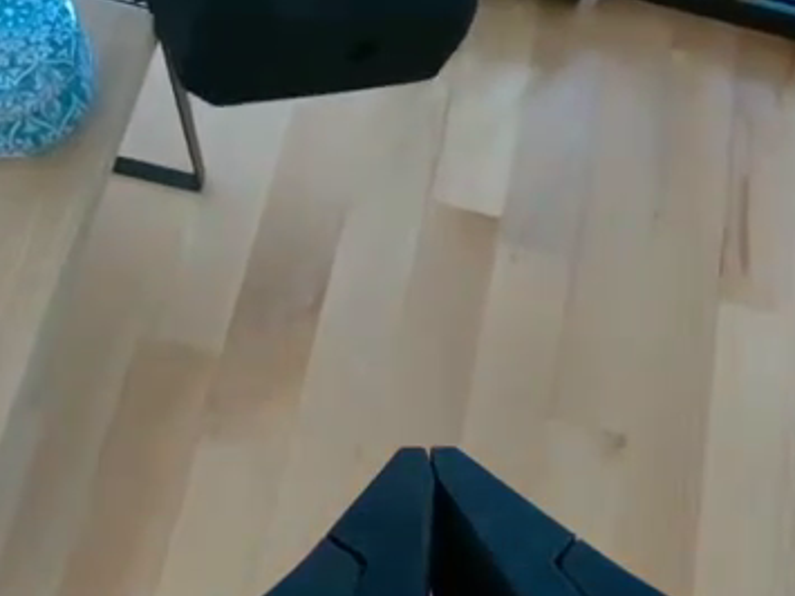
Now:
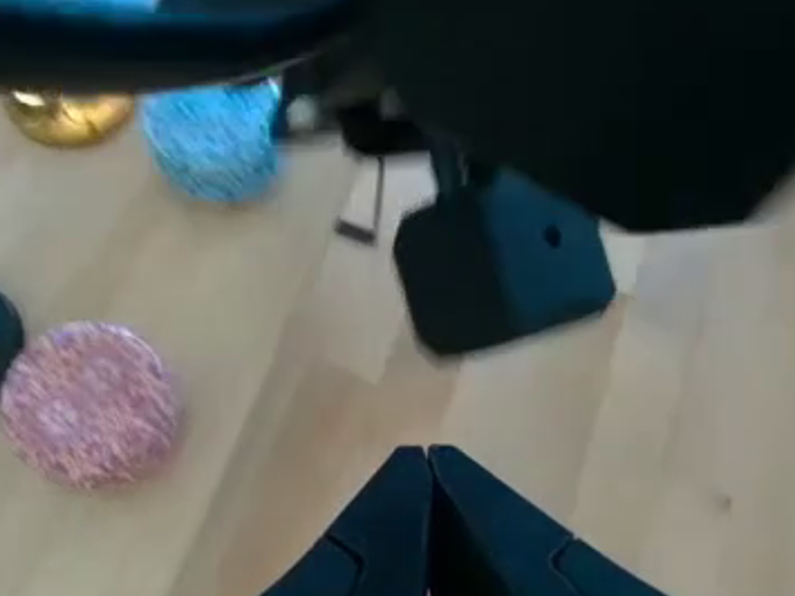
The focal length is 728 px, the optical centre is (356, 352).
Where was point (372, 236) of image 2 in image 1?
[197, 182]
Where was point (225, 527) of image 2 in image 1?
[54, 547]
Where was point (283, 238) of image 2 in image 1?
[32, 205]
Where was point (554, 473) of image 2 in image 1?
[430, 434]
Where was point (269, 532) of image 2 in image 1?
[108, 545]
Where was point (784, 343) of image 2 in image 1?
[672, 257]
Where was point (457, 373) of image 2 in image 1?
[312, 331]
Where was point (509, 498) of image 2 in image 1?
on the gripper
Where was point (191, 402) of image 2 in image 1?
out of view
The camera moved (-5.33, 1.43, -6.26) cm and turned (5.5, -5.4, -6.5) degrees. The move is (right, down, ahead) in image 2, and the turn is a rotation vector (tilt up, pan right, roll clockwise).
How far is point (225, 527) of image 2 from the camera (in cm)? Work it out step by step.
Match in image 1: (54, 547)
Lens distortion: small
Corrected for the turn = (54, 547) rotated by (-5.5, 5.4, 6.5) degrees = (101, 584)
Parallax in x = 101 − 225 = -124 px
Pixels from centre = 101 − 356 = -255 px
Depth = (focal length × move right − pixels from centre × move ahead) / parallax = (728 × (-5.33) − (-255) × (-6.26)) / (-124) = (-3880.24 − 1596.3) / (-124) = -5476.54 / (-124) = 44.2 cm
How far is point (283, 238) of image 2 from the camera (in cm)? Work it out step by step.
Match in image 1: (32, 205)
Lens distortion: small
Corrected for the turn = (32, 205) rotated by (-5.5, 5.4, 6.5) degrees = (129, 250)
Parallax in x = 129 − 283 = -154 px
Pixels from centre = 129 − 356 = -227 px
Depth = (focal length × move right − pixels from centre × move ahead) / parallax = (728 × (-5.33) − (-227) × (-6.26)) / (-154) = (-3880.24 − 1421.02) / (-154) = -5301.26 / (-154) = 34.4 cm
